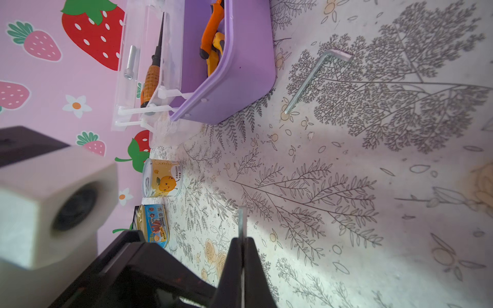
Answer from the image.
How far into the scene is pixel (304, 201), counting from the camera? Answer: 155 mm
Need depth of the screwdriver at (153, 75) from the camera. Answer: 267 mm
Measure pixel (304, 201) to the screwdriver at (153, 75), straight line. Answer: 270 mm
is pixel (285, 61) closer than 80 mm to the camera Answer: No
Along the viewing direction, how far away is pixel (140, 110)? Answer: 243 mm
